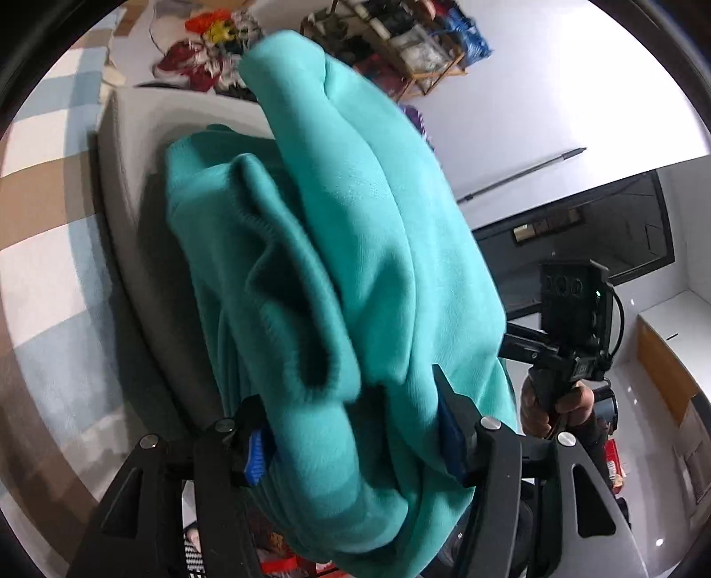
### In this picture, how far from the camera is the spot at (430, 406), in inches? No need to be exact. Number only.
3

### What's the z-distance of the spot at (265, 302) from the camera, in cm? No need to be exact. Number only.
8

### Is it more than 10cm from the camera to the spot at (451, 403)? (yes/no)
No.

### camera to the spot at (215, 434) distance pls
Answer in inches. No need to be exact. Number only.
3

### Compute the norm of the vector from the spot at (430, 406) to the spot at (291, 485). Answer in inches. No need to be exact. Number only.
2

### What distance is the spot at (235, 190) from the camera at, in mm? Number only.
81

